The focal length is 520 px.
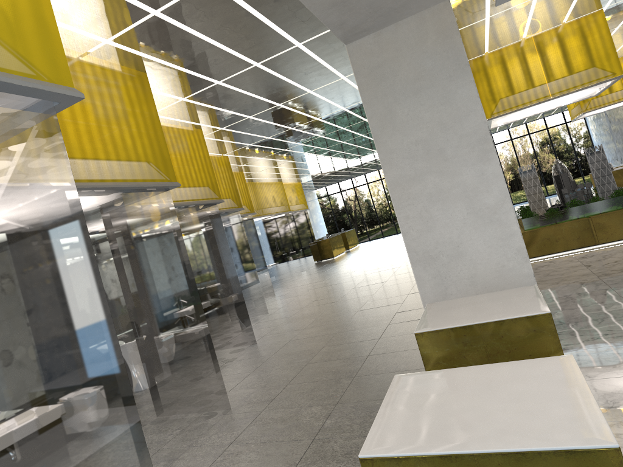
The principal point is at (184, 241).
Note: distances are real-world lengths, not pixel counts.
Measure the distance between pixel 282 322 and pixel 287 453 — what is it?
9.78 metres

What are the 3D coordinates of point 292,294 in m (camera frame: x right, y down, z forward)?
(4.67, 2.30, 22.71)

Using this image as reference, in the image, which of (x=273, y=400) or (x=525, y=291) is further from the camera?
(x=273, y=400)

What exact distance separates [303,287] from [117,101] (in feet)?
58.9

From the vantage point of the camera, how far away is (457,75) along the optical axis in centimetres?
795

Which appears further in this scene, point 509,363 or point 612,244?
point 612,244

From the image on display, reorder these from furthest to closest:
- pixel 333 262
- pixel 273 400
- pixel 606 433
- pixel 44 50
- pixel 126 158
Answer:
pixel 333 262 > pixel 273 400 > pixel 126 158 > pixel 44 50 > pixel 606 433

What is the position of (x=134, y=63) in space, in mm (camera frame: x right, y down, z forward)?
(-819, -2883, 8412)

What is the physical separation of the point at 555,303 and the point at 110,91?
351 inches

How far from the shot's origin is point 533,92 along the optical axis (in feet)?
45.7

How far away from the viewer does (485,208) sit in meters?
7.95

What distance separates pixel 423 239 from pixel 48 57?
22.9 feet

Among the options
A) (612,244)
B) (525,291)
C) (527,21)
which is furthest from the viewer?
(612,244)

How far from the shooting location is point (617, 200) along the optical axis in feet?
45.4

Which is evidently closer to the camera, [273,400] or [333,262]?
[273,400]

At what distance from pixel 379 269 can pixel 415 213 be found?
15428 millimetres

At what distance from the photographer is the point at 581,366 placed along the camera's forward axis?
6.47 metres

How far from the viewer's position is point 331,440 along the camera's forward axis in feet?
20.8

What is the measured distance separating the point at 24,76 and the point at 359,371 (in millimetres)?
7598

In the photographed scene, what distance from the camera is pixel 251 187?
2855 cm

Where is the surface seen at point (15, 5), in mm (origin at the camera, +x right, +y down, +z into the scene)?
(-1075, -1500, 3303)

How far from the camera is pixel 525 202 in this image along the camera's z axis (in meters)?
40.4

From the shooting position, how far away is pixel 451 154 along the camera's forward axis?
811 centimetres
